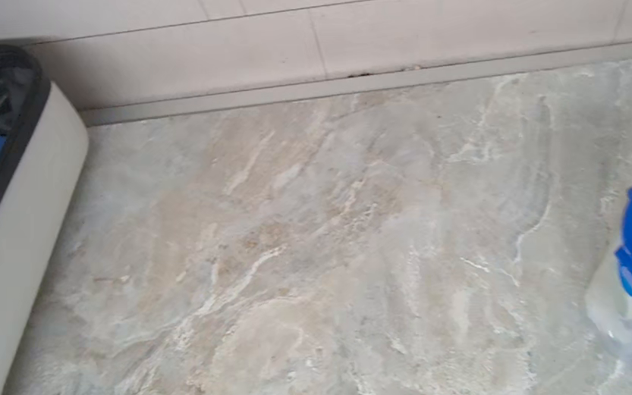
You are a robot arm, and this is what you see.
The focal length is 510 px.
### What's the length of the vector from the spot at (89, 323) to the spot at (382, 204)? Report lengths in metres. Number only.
0.278

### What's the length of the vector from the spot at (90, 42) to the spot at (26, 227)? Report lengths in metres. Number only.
0.188

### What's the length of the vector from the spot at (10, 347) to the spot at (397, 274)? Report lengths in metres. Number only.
0.322

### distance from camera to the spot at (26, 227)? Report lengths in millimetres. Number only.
475

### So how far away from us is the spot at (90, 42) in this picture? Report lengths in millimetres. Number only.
558

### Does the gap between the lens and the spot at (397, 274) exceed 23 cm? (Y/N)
Y

